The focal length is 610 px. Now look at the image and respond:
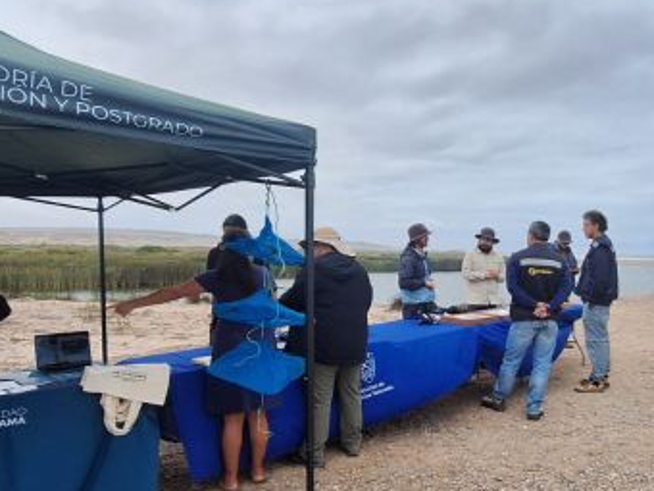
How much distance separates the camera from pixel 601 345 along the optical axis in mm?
6147

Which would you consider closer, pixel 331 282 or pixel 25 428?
pixel 25 428

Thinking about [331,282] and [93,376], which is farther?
[331,282]

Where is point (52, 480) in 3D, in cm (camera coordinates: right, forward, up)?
(-130, 319, -117)

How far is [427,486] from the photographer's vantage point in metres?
3.68

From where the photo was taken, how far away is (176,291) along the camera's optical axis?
3450mm

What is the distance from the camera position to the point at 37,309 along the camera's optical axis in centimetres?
1704

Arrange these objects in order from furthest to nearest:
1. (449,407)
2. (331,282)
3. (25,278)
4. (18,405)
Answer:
(25,278), (449,407), (331,282), (18,405)

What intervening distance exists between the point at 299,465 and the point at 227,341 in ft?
3.85

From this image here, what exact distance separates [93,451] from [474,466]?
7.61ft

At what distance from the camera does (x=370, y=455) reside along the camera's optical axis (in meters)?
4.32

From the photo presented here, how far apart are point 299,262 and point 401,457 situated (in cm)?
181

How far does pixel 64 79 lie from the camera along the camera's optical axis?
2.45 metres

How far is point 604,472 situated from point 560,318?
2.46 metres

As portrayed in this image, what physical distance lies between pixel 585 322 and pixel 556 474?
2911 mm

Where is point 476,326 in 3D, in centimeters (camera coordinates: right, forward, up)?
(144, 558, -78)

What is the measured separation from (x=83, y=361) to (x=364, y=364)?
1.87 metres

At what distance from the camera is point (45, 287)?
78.4ft

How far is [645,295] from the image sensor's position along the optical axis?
66.5 feet

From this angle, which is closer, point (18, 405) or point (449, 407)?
point (18, 405)

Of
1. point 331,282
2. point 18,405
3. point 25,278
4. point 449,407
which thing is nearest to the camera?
point 18,405

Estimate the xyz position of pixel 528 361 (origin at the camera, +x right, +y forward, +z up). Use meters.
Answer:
(2.10, 6.01, -1.21)

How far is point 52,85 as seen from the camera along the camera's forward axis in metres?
2.43
